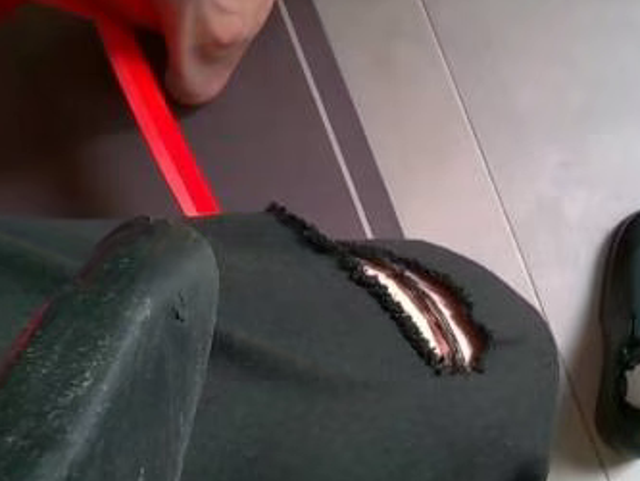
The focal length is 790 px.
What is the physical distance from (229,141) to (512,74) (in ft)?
0.828

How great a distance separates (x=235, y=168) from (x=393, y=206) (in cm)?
14.4

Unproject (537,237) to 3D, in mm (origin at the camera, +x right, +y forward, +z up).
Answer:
(182, 640, 3)

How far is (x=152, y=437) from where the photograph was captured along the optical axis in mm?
77

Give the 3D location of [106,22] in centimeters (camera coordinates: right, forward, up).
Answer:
(-15.9, 59.1, 16.3)

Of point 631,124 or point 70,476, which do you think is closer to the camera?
point 70,476

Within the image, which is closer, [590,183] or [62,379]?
[62,379]

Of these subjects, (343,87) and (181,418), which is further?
(343,87)

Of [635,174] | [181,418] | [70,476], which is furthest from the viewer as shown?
[635,174]

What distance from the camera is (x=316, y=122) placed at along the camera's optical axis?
2.234 ft

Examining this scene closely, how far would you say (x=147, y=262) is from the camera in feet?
0.274

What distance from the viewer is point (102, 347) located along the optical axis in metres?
0.070

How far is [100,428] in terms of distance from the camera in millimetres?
65

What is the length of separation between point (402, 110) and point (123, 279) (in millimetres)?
601

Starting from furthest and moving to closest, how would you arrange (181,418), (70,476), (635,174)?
(635,174) > (181,418) > (70,476)

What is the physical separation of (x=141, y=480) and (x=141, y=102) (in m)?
0.568

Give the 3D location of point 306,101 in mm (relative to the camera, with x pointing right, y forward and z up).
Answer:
(-11, 683, 122)

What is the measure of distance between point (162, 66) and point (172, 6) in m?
0.114

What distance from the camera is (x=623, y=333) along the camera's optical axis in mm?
609

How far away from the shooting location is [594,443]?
0.630 meters

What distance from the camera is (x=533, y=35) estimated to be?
2.099ft

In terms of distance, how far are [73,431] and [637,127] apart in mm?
633

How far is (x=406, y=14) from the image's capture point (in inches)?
26.21
